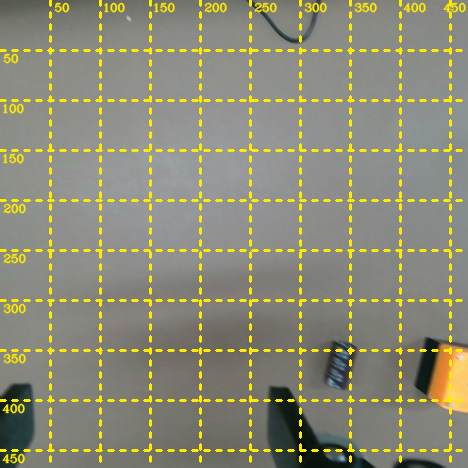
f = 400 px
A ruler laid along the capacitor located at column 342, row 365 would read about 7 centimetres.
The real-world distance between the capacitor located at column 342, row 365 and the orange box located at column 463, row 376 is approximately 15 centimetres.
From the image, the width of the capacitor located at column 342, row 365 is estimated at 3 centimetres.
